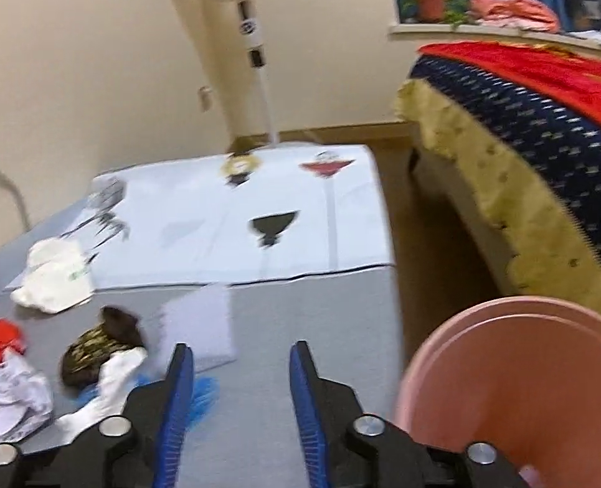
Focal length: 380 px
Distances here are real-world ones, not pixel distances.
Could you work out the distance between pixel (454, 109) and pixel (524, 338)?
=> 22.0 inches
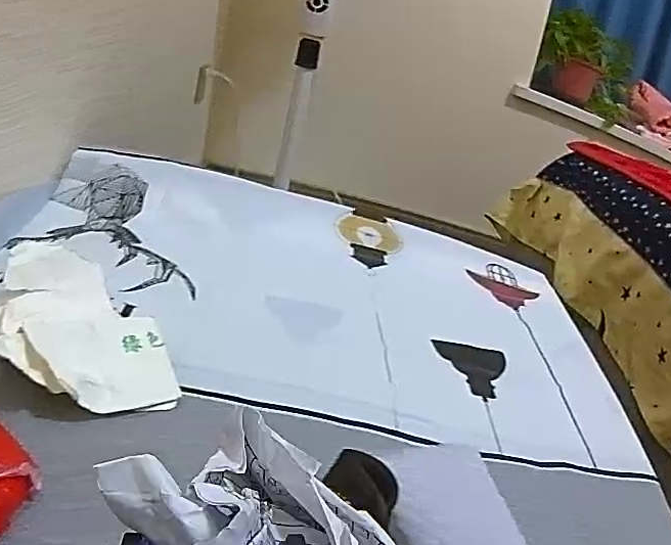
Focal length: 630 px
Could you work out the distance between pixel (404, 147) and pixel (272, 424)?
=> 54.3 inches
